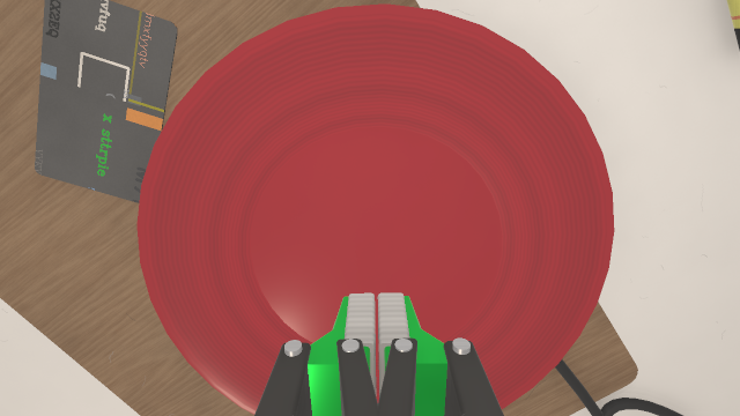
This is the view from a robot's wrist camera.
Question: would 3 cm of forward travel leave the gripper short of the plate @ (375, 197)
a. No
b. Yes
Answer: b

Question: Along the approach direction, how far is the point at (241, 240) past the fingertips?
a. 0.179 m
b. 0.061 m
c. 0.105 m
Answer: b

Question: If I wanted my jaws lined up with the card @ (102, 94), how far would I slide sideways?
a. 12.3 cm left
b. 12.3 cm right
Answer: a

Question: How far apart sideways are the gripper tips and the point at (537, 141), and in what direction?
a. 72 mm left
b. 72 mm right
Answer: b

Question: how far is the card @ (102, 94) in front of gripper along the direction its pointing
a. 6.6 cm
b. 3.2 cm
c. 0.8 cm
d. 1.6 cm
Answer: a

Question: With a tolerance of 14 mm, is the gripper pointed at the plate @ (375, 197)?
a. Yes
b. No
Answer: b

